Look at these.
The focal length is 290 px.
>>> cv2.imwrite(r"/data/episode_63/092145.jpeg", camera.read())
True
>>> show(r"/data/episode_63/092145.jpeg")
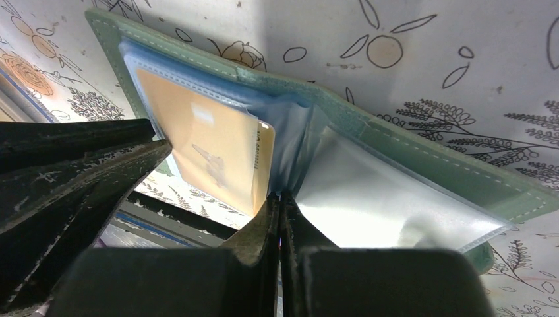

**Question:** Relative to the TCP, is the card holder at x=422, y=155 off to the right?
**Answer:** yes

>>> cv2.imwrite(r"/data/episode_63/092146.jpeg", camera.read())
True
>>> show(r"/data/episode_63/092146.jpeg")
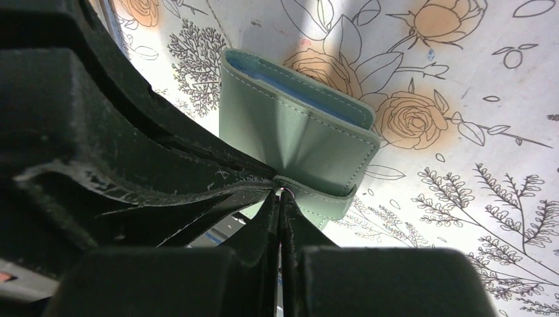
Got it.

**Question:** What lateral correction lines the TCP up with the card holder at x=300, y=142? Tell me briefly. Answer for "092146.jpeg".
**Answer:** 0.9 cm right, roughly.

